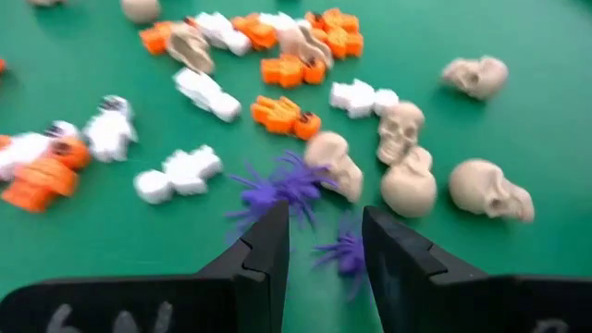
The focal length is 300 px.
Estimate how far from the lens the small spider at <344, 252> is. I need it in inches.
It's roughly 4.9 in from the lens.
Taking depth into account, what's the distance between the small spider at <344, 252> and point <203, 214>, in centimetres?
6.3 cm
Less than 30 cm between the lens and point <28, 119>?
yes
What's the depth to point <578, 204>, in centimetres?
Depth: 14.0 cm.
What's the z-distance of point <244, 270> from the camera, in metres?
0.062 m.
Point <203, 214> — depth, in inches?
5.2 in from the camera.
